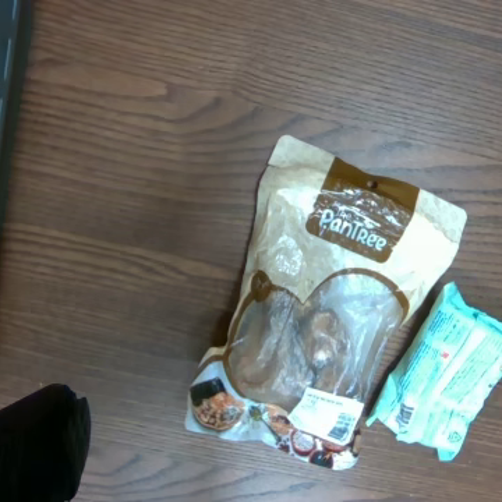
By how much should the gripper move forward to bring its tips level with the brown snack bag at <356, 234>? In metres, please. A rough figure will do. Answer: Around 0.24 m to go.
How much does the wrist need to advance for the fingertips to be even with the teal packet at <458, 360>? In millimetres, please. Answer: About 198 mm, forward only.
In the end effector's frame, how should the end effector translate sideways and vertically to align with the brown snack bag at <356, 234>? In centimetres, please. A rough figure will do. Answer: You'd move 4 cm to the right and 6 cm down.
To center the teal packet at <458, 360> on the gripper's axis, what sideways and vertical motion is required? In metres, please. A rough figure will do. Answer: The sideways and vertical offset from the gripper's axis to the teal packet at <458, 360> is 0.12 m to the right and 0.15 m down.
